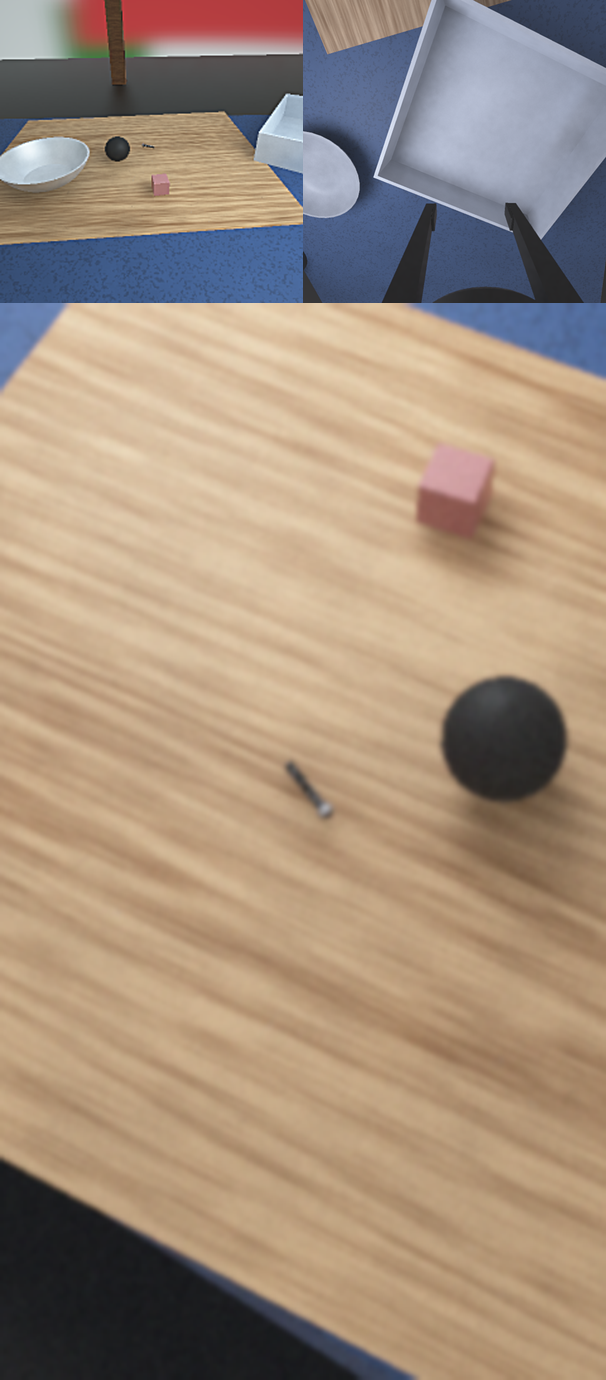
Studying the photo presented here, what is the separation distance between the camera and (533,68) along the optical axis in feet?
0.813

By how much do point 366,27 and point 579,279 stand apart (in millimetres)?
506

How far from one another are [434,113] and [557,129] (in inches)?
6.32

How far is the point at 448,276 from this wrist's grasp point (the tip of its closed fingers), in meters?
0.282

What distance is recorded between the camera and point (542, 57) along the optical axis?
243mm

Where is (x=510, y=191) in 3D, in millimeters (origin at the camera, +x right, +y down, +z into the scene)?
(82, 59, 310)

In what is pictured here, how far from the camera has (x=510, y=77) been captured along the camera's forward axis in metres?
0.253

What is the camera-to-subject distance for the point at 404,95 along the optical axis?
21.8 cm

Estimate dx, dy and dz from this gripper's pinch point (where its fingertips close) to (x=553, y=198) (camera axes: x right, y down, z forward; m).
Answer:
(0.118, 0.016, 0.110)

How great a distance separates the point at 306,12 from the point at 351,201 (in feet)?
0.792

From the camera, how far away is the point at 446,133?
0.928 feet

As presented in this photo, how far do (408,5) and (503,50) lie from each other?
4.61 inches

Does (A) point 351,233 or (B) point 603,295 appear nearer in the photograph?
(A) point 351,233

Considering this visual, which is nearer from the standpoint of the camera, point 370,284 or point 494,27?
point 494,27

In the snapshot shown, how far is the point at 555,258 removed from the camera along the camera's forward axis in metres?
0.357

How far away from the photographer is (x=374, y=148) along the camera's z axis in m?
0.300

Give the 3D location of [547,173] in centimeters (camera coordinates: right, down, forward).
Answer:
(13.1, 3.2, 29.7)

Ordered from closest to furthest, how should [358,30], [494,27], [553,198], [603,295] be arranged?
[494,27], [358,30], [553,198], [603,295]

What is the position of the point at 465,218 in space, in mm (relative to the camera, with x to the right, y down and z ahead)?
(18, 107, 336)

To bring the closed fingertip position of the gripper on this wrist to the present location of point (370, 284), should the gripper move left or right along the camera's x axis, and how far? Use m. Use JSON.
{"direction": "left", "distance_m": 0.174}

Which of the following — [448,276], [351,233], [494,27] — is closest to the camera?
[494,27]

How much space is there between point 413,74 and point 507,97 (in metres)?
0.117

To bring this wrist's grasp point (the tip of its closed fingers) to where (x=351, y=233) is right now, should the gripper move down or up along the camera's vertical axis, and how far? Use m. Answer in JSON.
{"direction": "down", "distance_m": 0.095}

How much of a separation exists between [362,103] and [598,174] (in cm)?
33.8

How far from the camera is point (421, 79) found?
25.9 centimetres

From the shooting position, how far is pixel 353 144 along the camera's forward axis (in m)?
0.299
